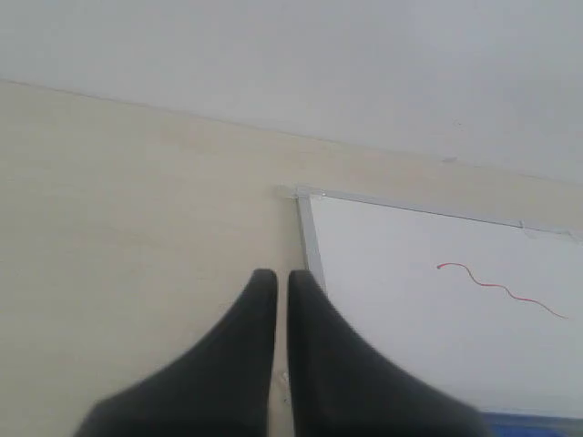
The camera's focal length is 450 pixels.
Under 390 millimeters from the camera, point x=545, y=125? nope
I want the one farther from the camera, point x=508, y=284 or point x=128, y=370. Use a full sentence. Of point x=508, y=284 and point x=128, y=370, the more remote from the camera is point x=508, y=284.
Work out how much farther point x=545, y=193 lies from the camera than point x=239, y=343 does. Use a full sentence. The depth gap between point x=239, y=343 and the farther point x=545, y=193 is 626 millimeters.
